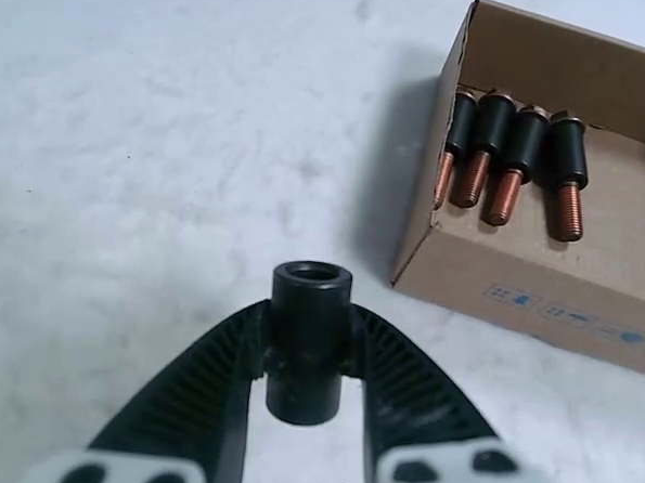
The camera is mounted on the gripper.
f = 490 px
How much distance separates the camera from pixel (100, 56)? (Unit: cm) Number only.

26.5

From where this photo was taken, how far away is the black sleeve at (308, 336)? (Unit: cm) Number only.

12.3

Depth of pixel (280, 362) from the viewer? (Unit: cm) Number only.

12.7

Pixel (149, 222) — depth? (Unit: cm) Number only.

21.6

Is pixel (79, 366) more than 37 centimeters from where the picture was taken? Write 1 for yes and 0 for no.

0

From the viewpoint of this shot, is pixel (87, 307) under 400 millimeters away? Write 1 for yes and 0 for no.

1

